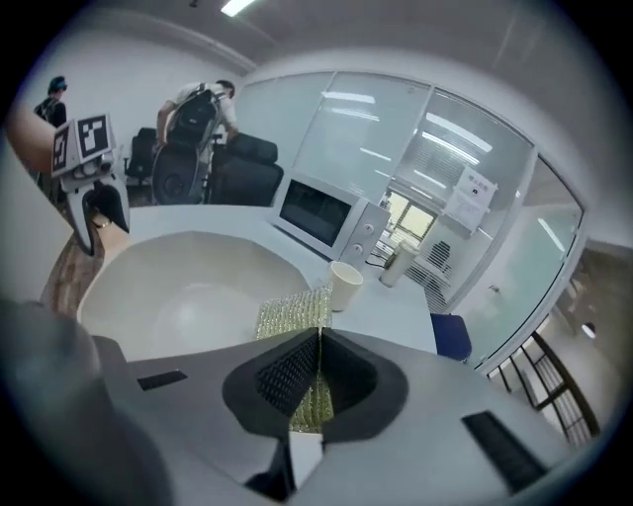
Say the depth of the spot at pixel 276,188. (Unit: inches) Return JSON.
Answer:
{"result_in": 41.1}
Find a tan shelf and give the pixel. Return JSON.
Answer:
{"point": null}
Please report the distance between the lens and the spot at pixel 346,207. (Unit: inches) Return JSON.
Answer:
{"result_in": 18.2}
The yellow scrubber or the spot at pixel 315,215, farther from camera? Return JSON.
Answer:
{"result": "spot at pixel 315,215"}
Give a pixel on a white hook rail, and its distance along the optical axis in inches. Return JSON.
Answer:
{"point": null, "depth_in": null}
